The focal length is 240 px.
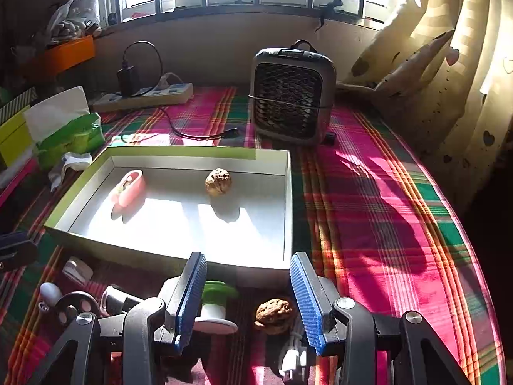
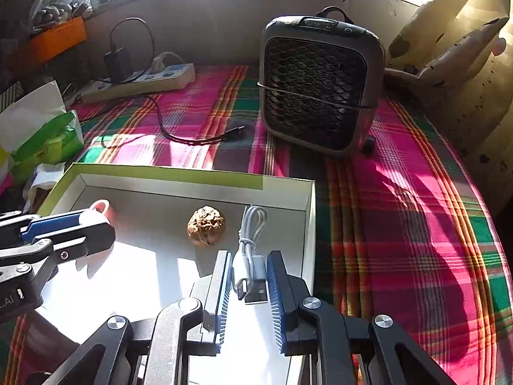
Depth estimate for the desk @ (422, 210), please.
18.2 cm

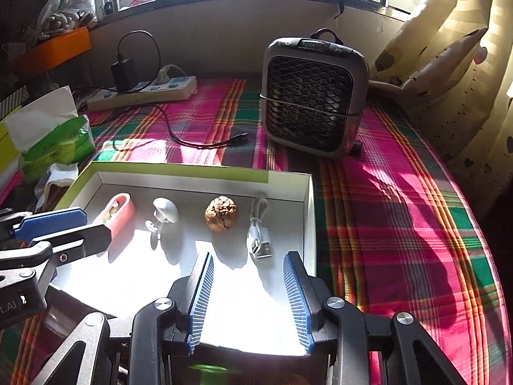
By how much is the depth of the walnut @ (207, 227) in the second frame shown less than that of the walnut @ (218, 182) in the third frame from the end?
8.1 cm

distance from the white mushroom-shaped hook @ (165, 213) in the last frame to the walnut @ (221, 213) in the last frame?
4.9 cm

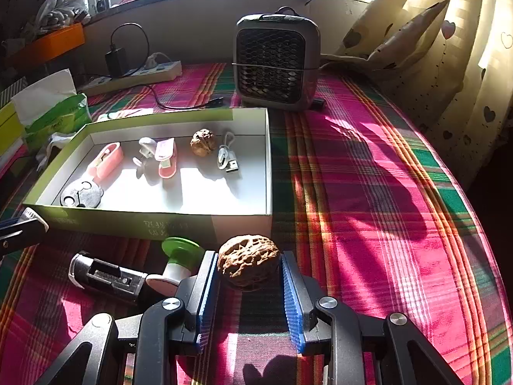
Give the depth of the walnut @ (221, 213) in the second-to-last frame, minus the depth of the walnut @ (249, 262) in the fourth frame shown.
8.7 cm

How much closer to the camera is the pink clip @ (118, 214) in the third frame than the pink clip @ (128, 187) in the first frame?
4.4 cm

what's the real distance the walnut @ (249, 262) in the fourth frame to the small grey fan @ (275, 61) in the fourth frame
25.4 cm

